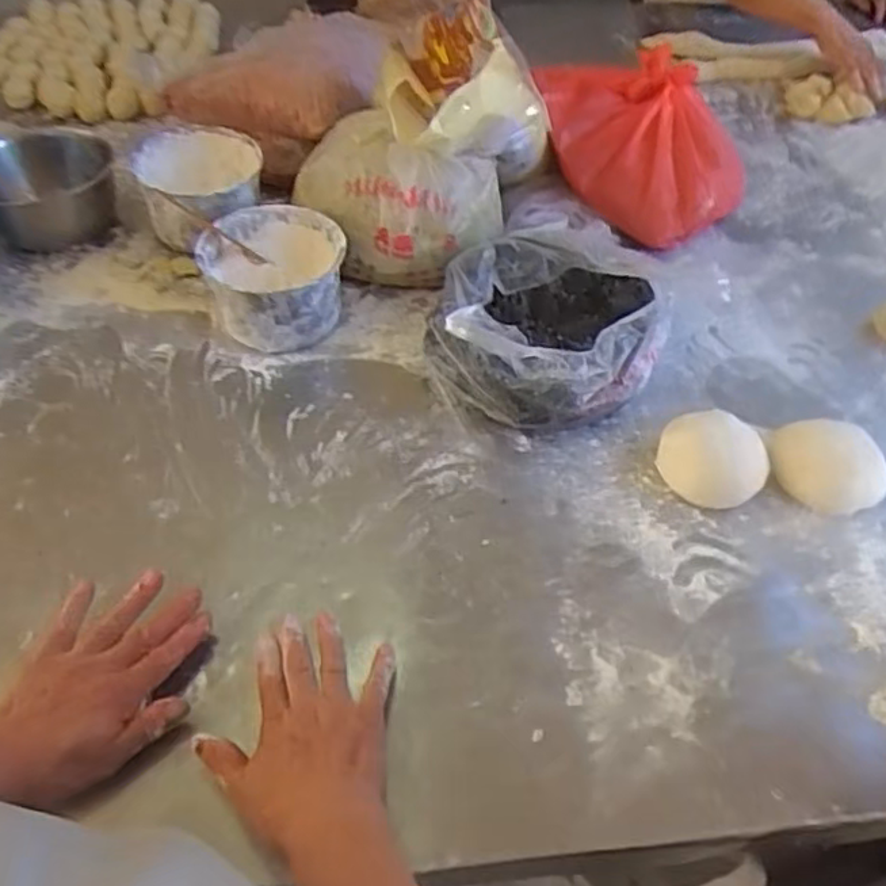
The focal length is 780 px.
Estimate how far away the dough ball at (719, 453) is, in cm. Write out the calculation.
Endpoints: (654, 462), (770, 462)
Actual size: about 11.3 cm
Size in pixels = 770 - 654 = 116 px
Depth = focal length * actual size / size in pixels = 780 * 11.3 / 116 = 76.0 cm
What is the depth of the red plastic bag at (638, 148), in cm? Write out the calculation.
Endpoints: (569, 65), (662, 250)
Actual size: about 28.4 cm
Size in pixels = sqrt((662 - 569)^2 + (250 - 65)^2) = 207 px
Depth = focal length * actual size / size in pixels = 780 * 28.4 / 207 = 107.0 cm
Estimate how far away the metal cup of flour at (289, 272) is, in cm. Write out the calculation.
Endpoints: (194, 254), (345, 254)
Actual size: about 17.4 cm
Size in pixels = 345 - 194 = 151 px
Depth = focal length * actual size / size in pixels = 780 * 17.4 / 151 = 89.9 cm
